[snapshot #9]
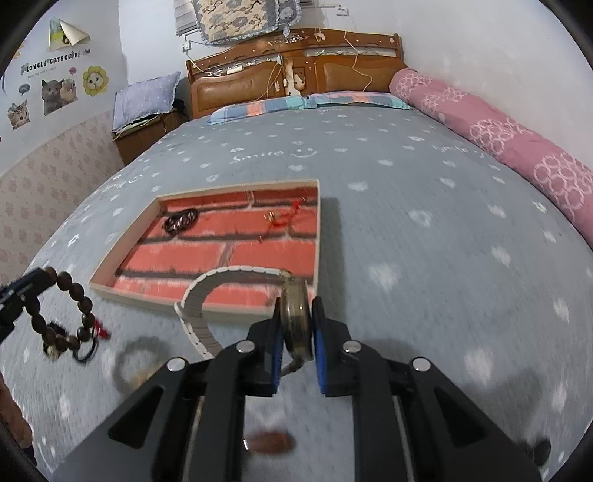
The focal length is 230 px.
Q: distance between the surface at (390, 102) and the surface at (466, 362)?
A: 1.462 meters
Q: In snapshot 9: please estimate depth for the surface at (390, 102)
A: 1.140 meters
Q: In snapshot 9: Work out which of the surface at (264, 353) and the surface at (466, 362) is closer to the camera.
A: The surface at (264, 353)
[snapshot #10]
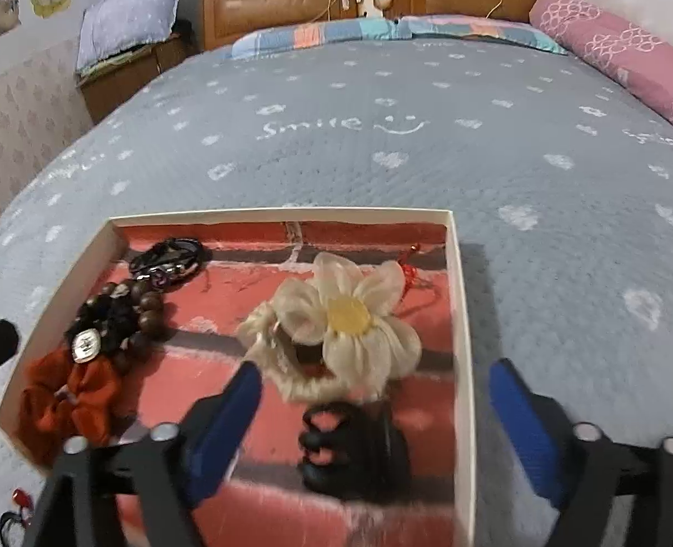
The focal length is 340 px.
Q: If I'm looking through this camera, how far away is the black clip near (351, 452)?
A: 0.129 meters
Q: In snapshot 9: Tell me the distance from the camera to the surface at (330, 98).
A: 1.222 meters
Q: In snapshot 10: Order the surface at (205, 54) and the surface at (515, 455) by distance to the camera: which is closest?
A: The surface at (515, 455)
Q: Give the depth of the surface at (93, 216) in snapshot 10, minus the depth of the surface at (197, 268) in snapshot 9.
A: 0.104 meters
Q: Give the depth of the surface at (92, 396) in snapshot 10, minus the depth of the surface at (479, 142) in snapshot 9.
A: -0.413 meters
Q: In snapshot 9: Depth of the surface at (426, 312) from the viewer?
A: 0.199 meters
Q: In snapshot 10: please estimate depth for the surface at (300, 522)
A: 0.137 meters
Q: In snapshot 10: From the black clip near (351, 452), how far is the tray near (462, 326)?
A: 0.087 meters
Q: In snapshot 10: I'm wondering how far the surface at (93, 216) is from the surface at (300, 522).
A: 0.452 meters
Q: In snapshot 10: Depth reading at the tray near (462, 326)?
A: 0.170 meters
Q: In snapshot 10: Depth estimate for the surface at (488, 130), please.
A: 0.399 meters
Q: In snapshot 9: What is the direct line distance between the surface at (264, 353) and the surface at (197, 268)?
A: 0.241 meters
